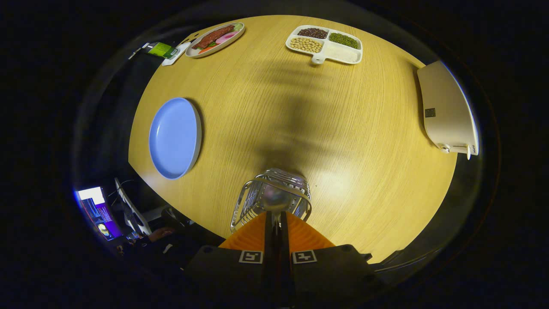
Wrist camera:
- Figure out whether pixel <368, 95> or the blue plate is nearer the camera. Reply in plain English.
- Comparing the blue plate with pixel <368, 95>, the nearer to the camera is pixel <368, 95>.
